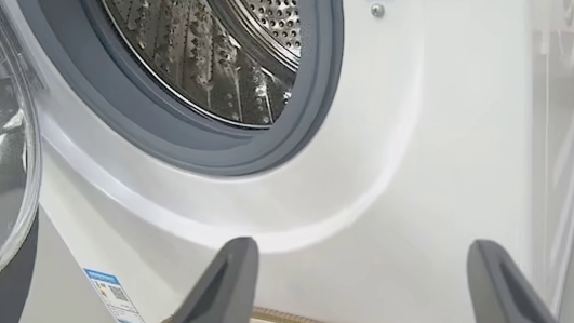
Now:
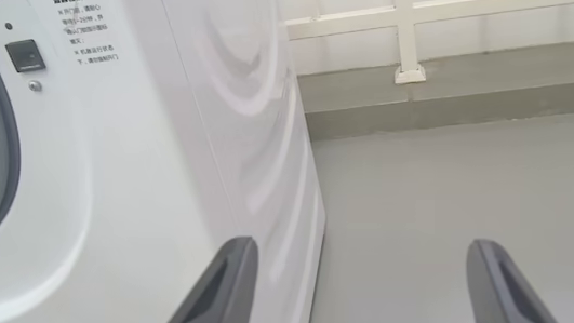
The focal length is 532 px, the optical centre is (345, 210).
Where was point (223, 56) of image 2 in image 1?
out of view
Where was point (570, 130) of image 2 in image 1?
out of view
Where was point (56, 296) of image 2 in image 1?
[336, 239]
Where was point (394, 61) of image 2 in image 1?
out of view
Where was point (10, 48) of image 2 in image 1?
out of view
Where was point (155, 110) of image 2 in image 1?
[518, 51]
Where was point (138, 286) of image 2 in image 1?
[425, 247]
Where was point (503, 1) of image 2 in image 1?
out of view
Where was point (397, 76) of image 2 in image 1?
out of view
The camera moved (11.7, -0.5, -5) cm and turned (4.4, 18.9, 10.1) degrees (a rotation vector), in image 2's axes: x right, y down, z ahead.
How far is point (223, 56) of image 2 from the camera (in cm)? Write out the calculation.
In image 1: out of view, so can't triangulate
Depth ~ 50.8 cm
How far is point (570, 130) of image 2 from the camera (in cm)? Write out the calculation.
In image 1: out of view, so can't triangulate
Depth ~ 113.5 cm
